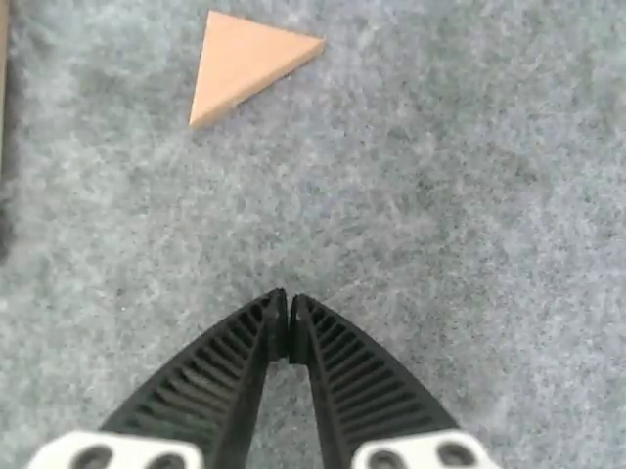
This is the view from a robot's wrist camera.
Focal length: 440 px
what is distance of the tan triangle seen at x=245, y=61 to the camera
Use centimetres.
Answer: 13.0 centimetres
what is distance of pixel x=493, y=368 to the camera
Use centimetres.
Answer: 14.2 centimetres
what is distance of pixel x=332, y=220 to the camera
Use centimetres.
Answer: 13.6 centimetres
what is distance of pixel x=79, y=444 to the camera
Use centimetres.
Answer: 7.0 centimetres
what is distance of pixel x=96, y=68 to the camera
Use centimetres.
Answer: 12.7 centimetres
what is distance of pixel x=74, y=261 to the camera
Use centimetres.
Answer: 12.4 centimetres
